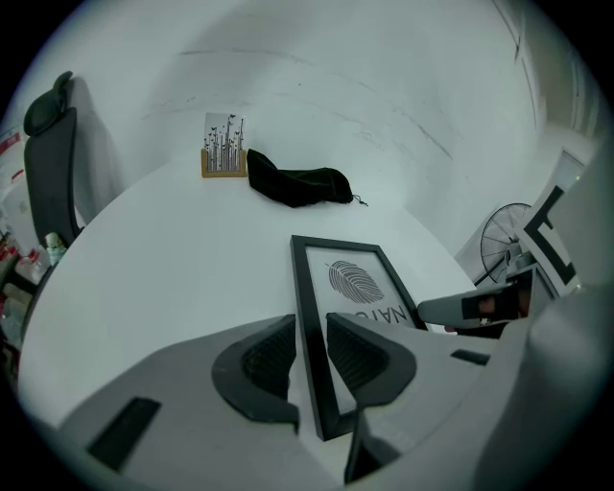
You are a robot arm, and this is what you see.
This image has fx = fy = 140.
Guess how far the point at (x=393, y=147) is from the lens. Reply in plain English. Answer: The depth of the point at (x=393, y=147) is 39.8 centimeters.
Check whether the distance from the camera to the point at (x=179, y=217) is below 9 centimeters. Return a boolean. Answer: False
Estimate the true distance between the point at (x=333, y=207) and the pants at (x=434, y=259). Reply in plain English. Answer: I can't find the pants in this picture.
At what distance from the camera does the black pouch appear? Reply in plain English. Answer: The estimated depth of the black pouch from the camera is 26.9 centimeters.
